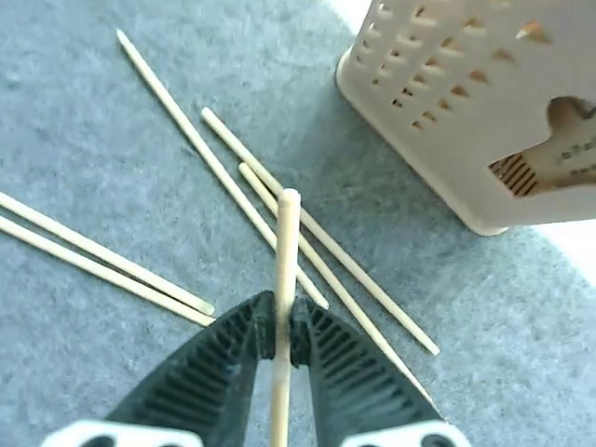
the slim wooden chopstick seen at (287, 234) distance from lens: 12.2 cm
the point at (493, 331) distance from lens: 25.6 cm
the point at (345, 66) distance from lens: 24.0 cm
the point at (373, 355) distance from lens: 9.9 cm
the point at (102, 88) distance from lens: 23.5 cm
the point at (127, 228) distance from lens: 23.3 cm
